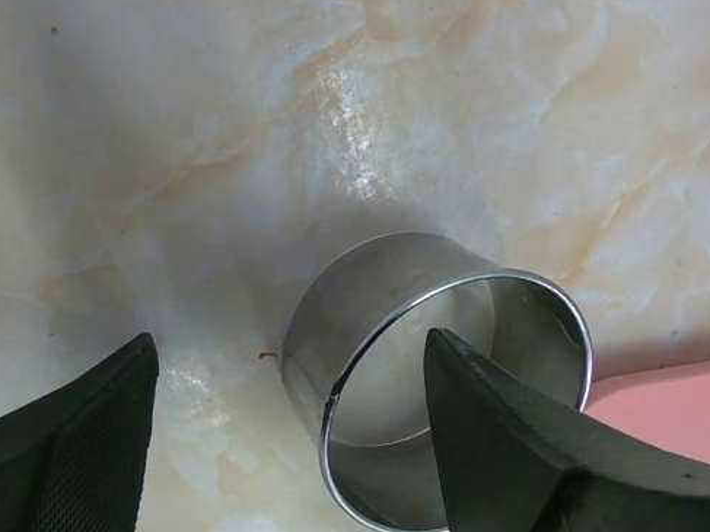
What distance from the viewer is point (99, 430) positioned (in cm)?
9.9

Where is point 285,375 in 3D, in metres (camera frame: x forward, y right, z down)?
(0.165, -0.019, 0.029)

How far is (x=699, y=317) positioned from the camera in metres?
0.224

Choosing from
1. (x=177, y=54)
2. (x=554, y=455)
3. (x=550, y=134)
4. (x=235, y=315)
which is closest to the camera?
(x=554, y=455)

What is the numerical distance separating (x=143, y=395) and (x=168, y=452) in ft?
0.124

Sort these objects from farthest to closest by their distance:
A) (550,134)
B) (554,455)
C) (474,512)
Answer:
(550,134) → (474,512) → (554,455)

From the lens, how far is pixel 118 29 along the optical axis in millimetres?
125

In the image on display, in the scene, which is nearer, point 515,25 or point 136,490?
point 136,490

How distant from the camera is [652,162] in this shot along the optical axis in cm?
19.3

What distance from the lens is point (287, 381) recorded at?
16.2cm

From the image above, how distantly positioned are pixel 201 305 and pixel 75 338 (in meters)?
0.030

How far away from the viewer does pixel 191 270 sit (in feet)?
0.482

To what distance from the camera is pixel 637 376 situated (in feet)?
0.713

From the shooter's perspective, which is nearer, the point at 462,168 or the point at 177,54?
the point at 177,54

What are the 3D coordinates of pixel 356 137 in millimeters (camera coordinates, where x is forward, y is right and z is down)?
(153, 0, -31)

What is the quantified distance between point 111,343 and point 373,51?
9.3 cm

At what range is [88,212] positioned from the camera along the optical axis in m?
0.133

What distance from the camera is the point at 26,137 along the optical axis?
124mm

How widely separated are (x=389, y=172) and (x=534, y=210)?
4.7cm

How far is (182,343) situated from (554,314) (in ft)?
0.300

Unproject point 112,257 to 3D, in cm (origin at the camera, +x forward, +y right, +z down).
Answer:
(13.9, -5.5, -0.2)

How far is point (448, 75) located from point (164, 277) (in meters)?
0.085
